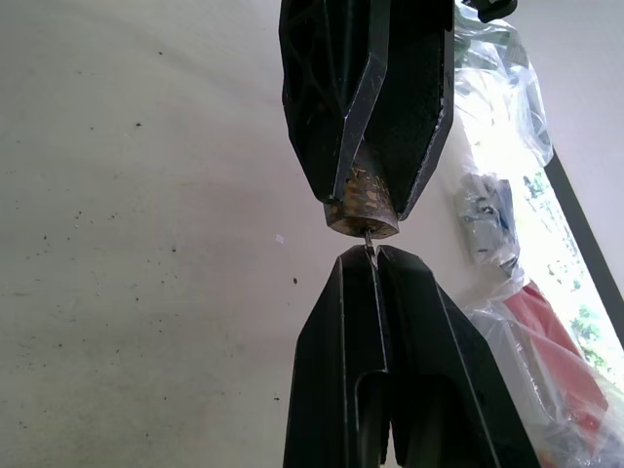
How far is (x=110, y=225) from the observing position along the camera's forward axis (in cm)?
15.5

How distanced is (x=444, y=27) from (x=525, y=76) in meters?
0.511

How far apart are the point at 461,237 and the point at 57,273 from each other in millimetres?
374

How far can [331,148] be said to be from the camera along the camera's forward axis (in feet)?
0.284

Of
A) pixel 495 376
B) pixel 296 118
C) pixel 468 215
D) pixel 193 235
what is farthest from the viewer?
pixel 468 215

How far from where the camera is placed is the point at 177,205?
7.23 inches

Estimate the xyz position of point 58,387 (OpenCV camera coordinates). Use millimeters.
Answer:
(-79, 49, 121)

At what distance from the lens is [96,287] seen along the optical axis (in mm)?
141

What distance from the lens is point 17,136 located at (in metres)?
0.141

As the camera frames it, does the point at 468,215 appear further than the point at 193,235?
Yes

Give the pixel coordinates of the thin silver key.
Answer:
(368,237)

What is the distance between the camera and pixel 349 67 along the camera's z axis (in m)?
0.080

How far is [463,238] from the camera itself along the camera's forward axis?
410 mm

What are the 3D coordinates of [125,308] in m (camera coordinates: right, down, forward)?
(-0.070, 0.029, 0.146)

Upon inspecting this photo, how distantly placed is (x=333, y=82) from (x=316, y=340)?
0.053 meters

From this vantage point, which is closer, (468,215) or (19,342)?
(19,342)

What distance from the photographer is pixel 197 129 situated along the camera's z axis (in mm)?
212
